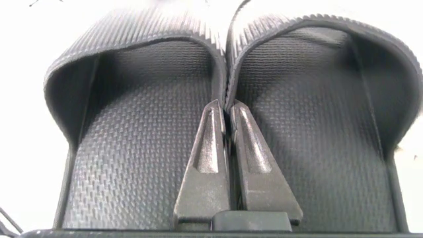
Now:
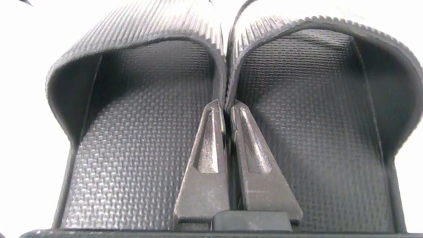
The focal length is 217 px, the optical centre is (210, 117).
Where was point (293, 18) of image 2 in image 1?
moved
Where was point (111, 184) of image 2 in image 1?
moved
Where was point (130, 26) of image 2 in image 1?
moved
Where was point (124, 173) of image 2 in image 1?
moved
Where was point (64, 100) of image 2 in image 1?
on the gripper
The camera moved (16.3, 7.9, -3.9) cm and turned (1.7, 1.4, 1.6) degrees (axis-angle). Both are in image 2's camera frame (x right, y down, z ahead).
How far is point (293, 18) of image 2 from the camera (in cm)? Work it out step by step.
Same point in image 1: it moved, so can't triangulate
Depth: about 10.2 cm
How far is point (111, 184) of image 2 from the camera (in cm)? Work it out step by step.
Same point in image 1: it moved, so can't triangulate
Depth: about 11.6 cm
